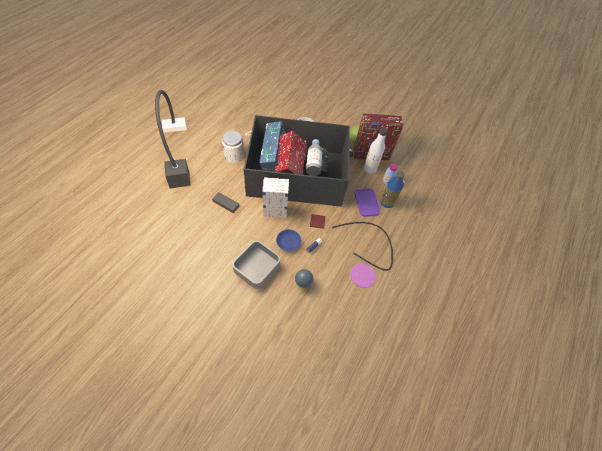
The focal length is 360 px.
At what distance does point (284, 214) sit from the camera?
1.450 meters

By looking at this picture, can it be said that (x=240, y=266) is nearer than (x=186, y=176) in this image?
Yes

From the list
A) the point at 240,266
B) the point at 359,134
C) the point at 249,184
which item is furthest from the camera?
the point at 359,134

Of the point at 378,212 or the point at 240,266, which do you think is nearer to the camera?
the point at 240,266

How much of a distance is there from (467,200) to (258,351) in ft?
3.565

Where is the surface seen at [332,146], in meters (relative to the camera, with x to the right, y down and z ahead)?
(0.141, -0.354, 1.642)

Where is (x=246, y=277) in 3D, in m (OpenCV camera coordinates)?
(-0.190, 0.182, 1.272)

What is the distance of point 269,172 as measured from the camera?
1.372m

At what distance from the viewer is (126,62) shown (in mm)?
1906

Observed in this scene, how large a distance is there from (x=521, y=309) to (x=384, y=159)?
81.6 cm

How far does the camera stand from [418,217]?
4.993ft

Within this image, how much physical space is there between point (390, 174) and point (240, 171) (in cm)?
64.2

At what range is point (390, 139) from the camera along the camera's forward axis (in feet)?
5.137

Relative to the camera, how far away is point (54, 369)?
1.117 m

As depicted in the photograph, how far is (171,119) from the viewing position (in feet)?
5.491

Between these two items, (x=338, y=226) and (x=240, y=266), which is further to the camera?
(x=338, y=226)

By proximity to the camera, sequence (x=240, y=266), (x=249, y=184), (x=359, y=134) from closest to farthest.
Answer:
(x=240, y=266)
(x=249, y=184)
(x=359, y=134)

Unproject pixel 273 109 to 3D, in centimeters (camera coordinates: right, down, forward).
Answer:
(-13.6, -57.5, 180.3)

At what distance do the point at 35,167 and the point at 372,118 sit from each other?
1.408 metres

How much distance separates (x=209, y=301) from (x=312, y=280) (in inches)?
14.39

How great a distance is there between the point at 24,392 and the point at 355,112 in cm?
170.3

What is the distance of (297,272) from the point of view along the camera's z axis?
1.295 meters

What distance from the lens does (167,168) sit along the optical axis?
145.3 centimetres
